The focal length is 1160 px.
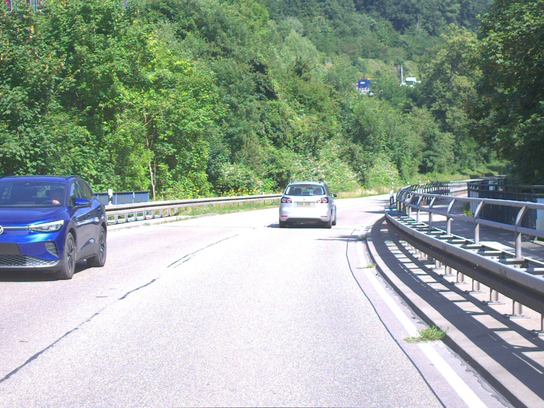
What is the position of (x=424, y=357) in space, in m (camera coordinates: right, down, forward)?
(1.32, 1.32, 10.11)

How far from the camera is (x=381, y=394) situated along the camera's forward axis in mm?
8423

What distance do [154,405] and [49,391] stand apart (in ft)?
3.07

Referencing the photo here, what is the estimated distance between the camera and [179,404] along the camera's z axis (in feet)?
25.8

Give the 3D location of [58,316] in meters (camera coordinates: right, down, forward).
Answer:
(-2.32, 1.21, 12.65)

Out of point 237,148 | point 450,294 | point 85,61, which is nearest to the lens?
point 450,294

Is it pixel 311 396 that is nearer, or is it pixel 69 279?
pixel 311 396

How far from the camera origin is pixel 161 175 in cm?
5660

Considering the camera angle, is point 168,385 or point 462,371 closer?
point 168,385

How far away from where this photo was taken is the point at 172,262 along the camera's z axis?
2059 centimetres

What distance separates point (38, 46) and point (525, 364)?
94.9 feet

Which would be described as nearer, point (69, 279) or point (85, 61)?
point (69, 279)

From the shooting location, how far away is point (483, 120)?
27738 millimetres

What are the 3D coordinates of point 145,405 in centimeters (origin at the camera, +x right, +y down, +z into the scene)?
(-86, 136, 790)

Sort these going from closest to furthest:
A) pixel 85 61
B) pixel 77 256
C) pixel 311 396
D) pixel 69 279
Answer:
pixel 311 396 → pixel 69 279 → pixel 77 256 → pixel 85 61

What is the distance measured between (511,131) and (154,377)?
17.9 metres

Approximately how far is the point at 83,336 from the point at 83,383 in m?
2.38

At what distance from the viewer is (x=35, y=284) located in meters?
16.3

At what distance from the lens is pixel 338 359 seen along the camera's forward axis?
987 cm

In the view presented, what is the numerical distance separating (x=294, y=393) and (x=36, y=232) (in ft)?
34.1

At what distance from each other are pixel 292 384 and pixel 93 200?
1109 cm

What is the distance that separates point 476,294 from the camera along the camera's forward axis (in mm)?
14309

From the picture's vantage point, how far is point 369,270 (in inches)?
764
